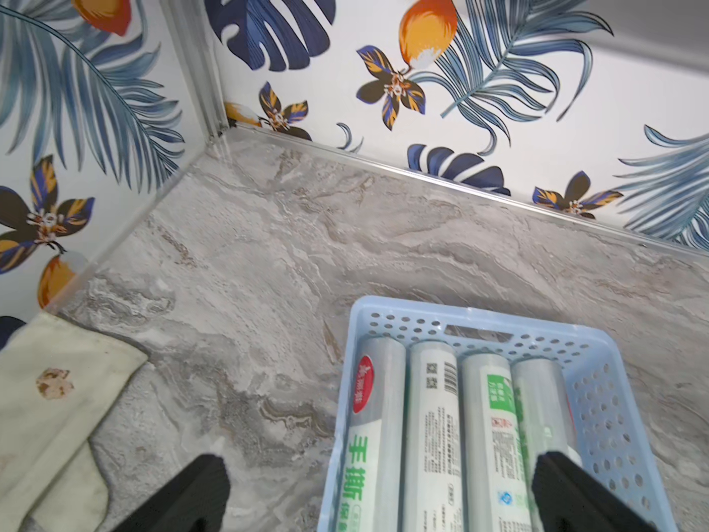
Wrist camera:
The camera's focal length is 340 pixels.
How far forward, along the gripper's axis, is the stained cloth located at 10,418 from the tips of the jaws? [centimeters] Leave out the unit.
15.5
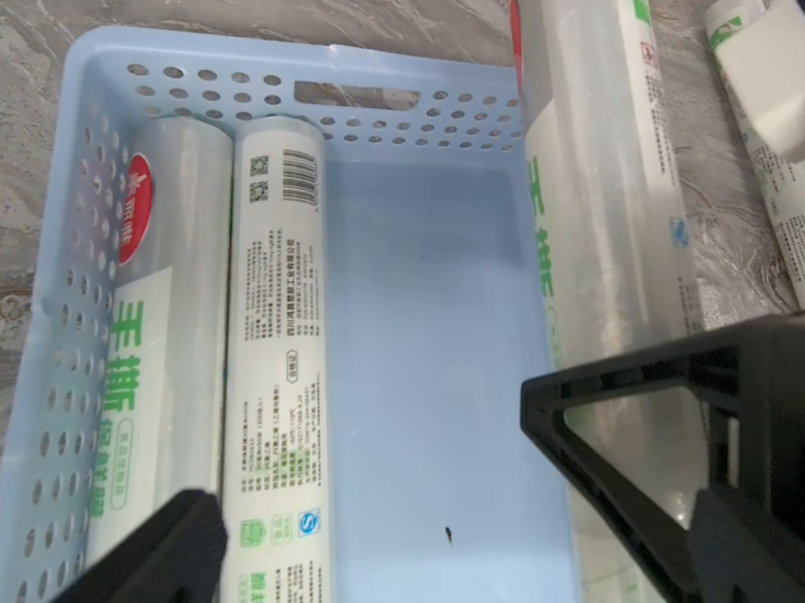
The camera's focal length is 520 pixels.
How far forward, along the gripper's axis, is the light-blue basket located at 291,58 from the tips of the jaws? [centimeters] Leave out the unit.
19.3
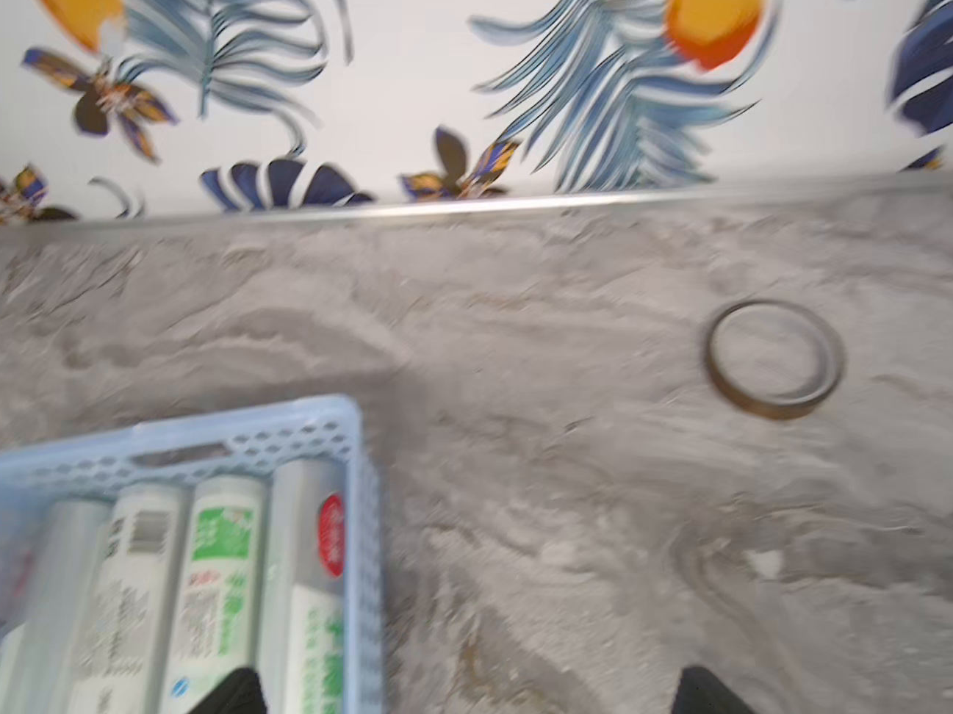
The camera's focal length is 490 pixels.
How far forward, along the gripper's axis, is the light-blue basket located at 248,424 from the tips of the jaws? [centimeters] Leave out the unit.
22.5
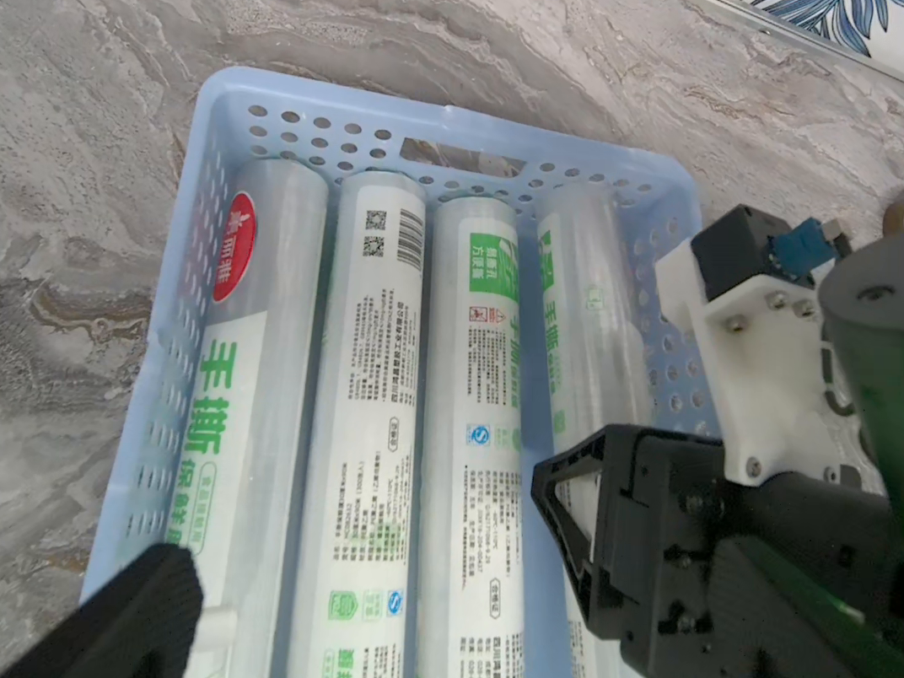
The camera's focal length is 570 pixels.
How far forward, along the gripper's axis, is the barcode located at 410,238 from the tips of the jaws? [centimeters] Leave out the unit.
19.6
